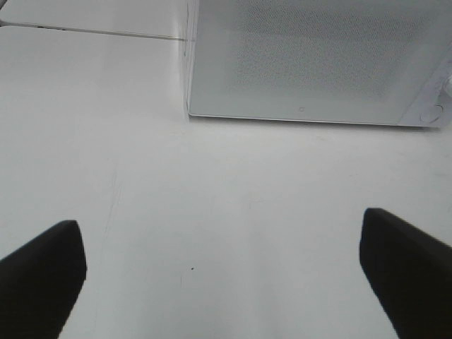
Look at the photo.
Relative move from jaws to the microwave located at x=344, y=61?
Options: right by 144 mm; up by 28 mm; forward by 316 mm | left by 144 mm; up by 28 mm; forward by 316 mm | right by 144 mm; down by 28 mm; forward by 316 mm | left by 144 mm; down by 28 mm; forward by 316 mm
right by 144 mm; up by 28 mm; forward by 316 mm
